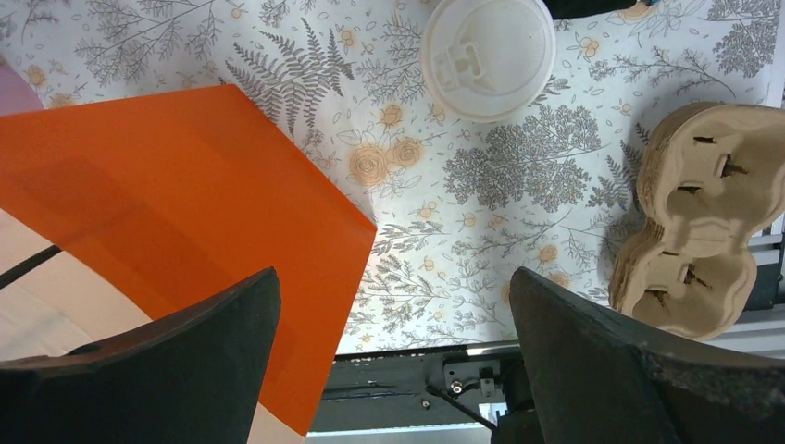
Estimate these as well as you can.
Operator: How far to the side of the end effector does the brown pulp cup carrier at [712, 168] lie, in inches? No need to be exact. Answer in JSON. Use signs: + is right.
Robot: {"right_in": 11}
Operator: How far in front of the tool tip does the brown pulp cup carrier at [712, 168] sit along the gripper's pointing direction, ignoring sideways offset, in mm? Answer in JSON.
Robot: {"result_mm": 185}
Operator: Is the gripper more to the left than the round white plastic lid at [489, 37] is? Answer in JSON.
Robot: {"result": true}
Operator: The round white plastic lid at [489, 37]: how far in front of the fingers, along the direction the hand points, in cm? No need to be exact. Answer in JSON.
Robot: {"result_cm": 18}
